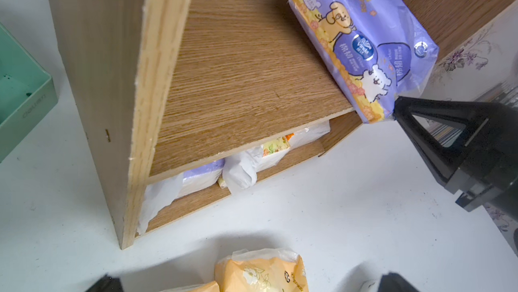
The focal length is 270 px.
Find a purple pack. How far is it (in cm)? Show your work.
Location: (378, 51)
Opposite edges: (323, 59), (402, 1)
Apparent size = sqrt((402 - 323)^2 + (59 - 1)^2) = 98 px
Actual size: about 9.2 cm
Depth = focal length * actual size / apparent size = 270 * 9.2 / 98 = 25.3 cm
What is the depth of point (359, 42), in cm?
23.9
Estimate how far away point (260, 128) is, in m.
0.20
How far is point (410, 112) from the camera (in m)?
0.26
